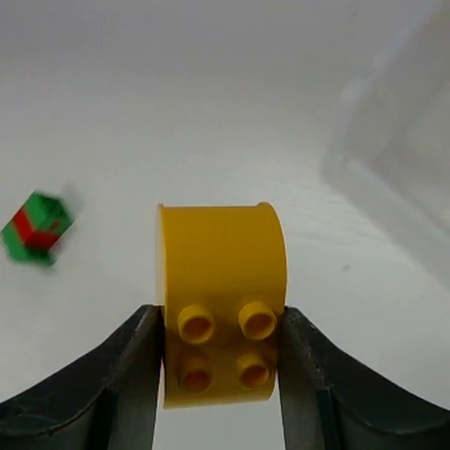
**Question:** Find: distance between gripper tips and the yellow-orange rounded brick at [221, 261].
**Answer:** Estimated at 2.6 centimeters.

